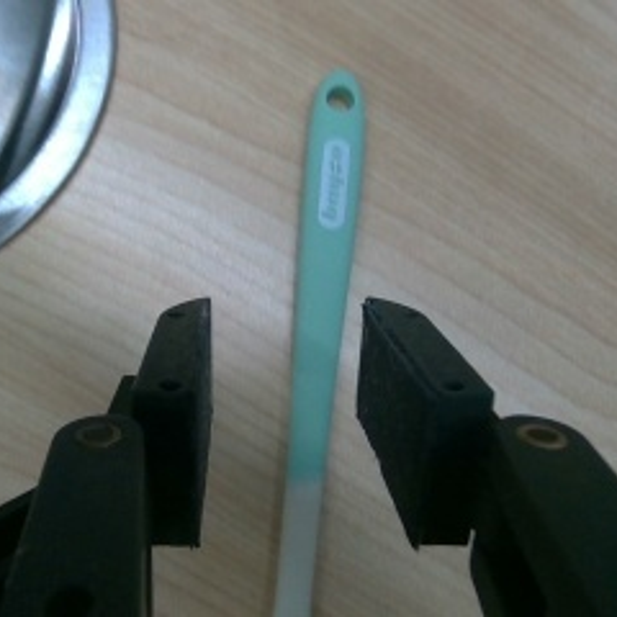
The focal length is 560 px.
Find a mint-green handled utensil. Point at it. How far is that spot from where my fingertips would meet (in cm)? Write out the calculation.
Where the fingertips would meet: pixel (284, 340), depth: about 11.2 cm
Mint-green handled utensil: pixel (338, 127), depth: about 15.1 cm
Ahead = object depth - fingertip depth = 15.1 - 11.2 = 3.9 cm
Right of the fingertips: about 1.7 cm
Down from the fingertips: about -5.5 cm
Total distance = sqrt(ahead^2 + right^2 + down^2) = sqrt(3.9^2 + 1.7^2 + (-5.5)^2) = 7.0 cm
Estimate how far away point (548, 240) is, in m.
0.154
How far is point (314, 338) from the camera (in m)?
0.146
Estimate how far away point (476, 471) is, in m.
0.074
